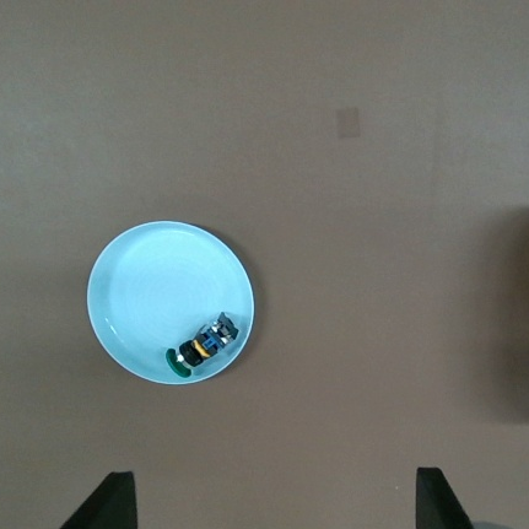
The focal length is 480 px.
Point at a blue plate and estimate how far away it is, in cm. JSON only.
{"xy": [165, 279], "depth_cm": 53.7}
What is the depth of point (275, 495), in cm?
59.8
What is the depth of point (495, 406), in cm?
56.7
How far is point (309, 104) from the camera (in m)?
0.495
